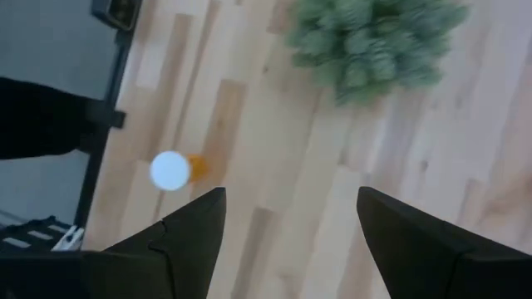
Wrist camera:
1. Turn the picture a quarter turn clockwise: would the plant be above or below the white cap at x=170, y=166?
below
2. A bar sliding in from the left side of the image would reach which one last, the plant or the white cap at x=170, y=166?
the plant
